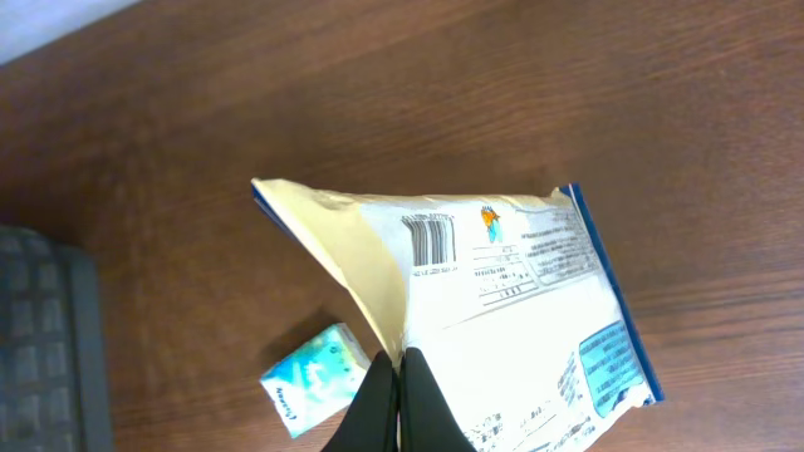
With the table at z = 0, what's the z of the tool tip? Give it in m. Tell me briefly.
The tips are 0.209 metres up.
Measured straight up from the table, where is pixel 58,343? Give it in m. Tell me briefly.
It's 0.049 metres up.
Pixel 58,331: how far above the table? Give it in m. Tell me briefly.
Its height is 0.048 metres.
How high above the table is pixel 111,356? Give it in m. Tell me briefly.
Its height is 0.000 metres.
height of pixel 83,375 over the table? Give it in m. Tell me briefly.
It's 0.026 metres up.
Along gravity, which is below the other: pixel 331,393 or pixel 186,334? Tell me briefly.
It's pixel 186,334.
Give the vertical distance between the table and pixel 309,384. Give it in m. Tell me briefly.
It's 0.028 metres up.
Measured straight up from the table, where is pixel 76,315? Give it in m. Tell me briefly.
It's 0.026 metres up.
